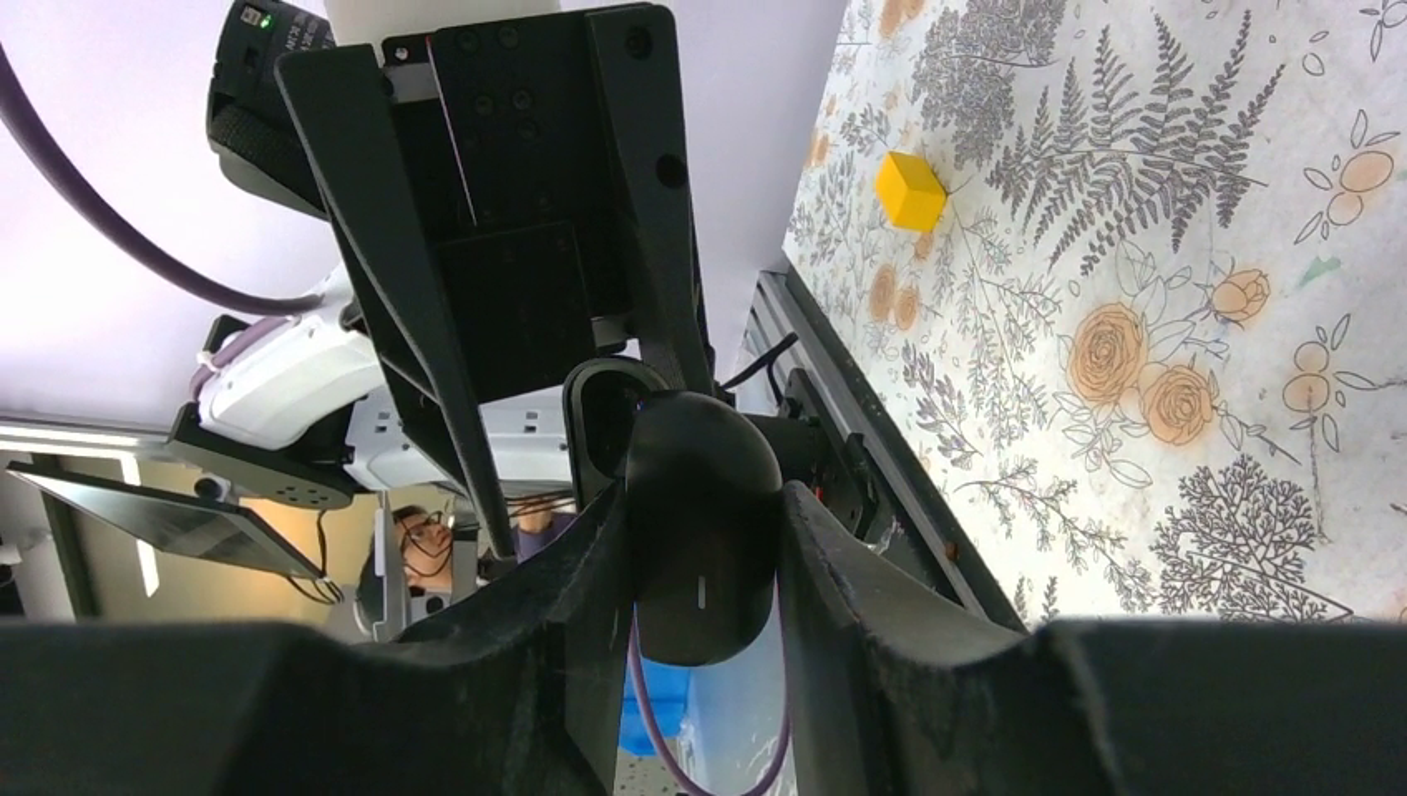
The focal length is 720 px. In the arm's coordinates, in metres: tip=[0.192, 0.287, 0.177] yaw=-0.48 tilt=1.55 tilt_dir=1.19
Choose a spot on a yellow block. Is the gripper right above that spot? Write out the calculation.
Yellow block: pixel (911, 191)
Spot straight below the gripper: (1362, 564)
Offset right in the image: about -0.105 m
Offset up in the image: about 0.262 m
Image right, in the arm's axes = (cos(yaw), sin(yaw)) = (cos(-0.48), sin(-0.48)) = (0.887, -0.462)
Image up, in the arm's axes = (-sin(yaw), cos(yaw)) = (0.462, 0.887)
Move = offset right * image right + offset up * image up = -0.105 * (0.887, -0.462) + 0.262 * (0.462, 0.887) = (0.028, 0.281) m
Target = tip + move = (0.192, 0.287) + (0.028, 0.281) = (0.220, 0.568) m
Length of the move = sqrt(0.028^2 + 0.281^2) = 0.282 m
Lined up (within 0.02 m)? 0.282 >= 0.02, so no
